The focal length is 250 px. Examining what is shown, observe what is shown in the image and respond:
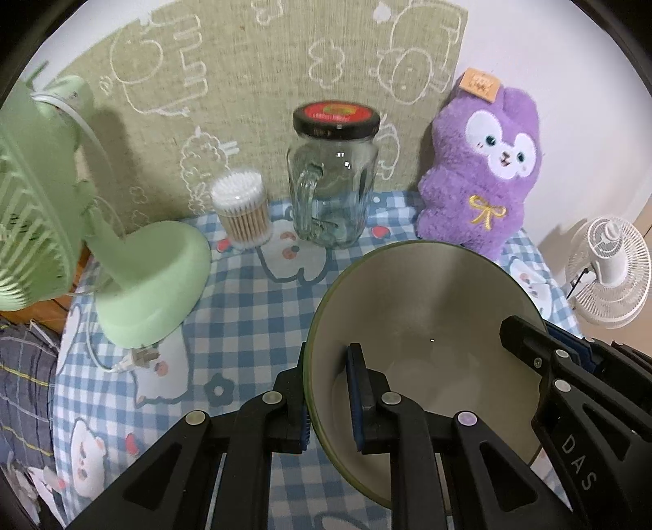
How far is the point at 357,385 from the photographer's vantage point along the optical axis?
0.086 meters

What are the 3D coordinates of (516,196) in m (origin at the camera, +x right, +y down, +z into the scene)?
(0.195, -0.092, 0.196)

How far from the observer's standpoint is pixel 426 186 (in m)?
0.248

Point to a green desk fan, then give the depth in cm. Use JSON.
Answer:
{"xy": [135, 281], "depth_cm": 21.1}

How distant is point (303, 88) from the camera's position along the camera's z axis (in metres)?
0.192

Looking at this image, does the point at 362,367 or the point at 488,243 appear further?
the point at 488,243

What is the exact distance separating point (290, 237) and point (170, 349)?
0.176 metres

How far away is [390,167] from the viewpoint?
0.288 m

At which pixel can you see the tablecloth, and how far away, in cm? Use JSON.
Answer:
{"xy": [245, 310], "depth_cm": 22.6}

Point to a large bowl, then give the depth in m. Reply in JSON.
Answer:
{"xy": [428, 310], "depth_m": 0.140}

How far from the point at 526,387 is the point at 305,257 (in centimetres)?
22.8

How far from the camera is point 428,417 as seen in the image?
0.072m

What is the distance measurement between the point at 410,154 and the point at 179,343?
0.336m

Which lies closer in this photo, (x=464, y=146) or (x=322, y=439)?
(x=322, y=439)

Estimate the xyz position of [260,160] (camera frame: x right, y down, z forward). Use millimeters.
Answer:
(-79, -143, 255)

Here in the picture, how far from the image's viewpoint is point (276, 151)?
249 millimetres

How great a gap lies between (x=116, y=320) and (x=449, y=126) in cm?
40.1

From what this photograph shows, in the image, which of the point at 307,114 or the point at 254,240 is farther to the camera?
the point at 254,240

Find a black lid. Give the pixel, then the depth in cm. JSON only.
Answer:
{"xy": [333, 129], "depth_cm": 15.5}

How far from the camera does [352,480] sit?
0.064 metres

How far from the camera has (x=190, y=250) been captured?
9.56 inches
